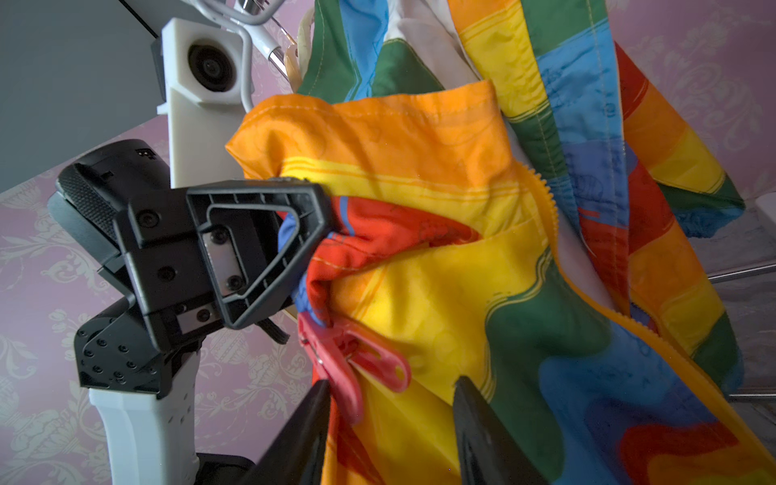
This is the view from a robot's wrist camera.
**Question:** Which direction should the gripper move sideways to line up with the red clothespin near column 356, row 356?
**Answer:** Left.

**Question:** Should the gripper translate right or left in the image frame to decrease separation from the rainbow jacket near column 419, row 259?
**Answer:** Right.

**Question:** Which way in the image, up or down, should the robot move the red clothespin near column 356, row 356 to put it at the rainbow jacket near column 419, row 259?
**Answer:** Up.

